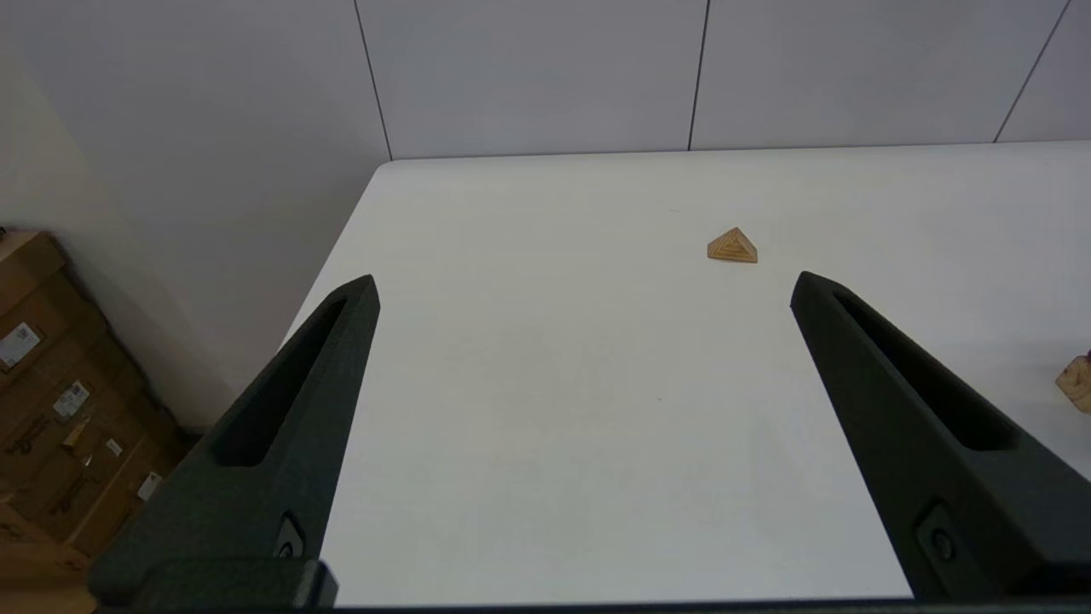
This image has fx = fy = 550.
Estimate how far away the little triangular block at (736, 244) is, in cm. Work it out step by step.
Physical span ≈ 4.2 cm
Endpoints: (710, 242), (755, 246)
Apparent span = sqrt((755 - 710)^2 + (246 - 242)^2) = 45 px
Distance from the camera = focal length * physical span / apparent span = 550 * 4.2 / 45 = 51.3 cm
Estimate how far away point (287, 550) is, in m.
0.071
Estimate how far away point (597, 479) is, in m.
0.362
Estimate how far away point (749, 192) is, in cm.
64.2
